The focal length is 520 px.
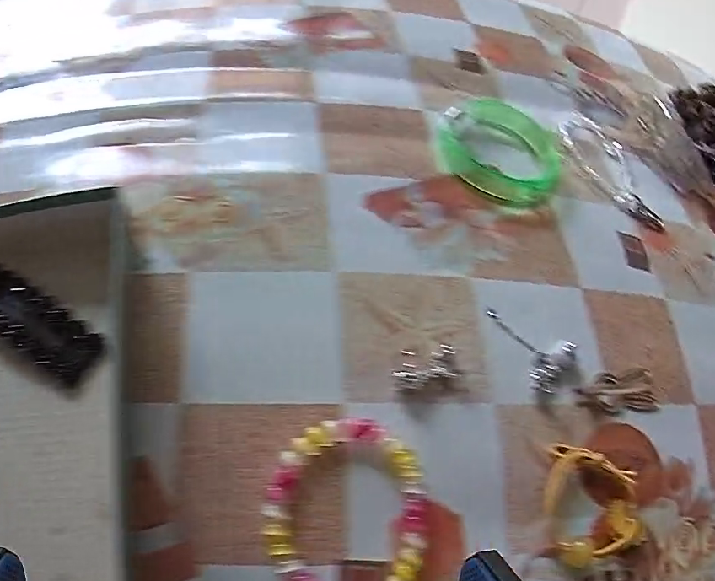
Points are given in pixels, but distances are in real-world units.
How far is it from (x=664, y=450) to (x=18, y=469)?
0.298 meters

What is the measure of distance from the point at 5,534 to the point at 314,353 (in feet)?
0.485

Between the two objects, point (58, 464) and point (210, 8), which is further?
point (210, 8)

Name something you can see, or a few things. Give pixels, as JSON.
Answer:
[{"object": "beaded bracelet", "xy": [346, 518]}]

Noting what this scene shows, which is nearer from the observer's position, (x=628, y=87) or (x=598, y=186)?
(x=598, y=186)

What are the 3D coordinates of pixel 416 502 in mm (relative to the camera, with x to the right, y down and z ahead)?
(24, 77, 183)

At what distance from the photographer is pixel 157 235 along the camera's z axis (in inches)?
9.40

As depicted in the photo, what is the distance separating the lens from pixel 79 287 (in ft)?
0.696

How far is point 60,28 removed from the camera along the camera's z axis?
33.9cm

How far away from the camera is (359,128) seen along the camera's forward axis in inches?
11.83

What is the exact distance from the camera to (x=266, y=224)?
25.1 centimetres

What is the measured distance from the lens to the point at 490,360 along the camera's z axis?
22.9 cm

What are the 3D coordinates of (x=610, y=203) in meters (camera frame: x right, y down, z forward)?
(0.165, -0.063, 0.308)

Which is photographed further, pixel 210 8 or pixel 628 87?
pixel 628 87

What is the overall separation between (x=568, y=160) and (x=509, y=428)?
0.648 feet

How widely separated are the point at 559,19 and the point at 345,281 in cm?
39.3

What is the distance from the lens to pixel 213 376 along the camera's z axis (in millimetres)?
204

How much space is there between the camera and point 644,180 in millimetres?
334
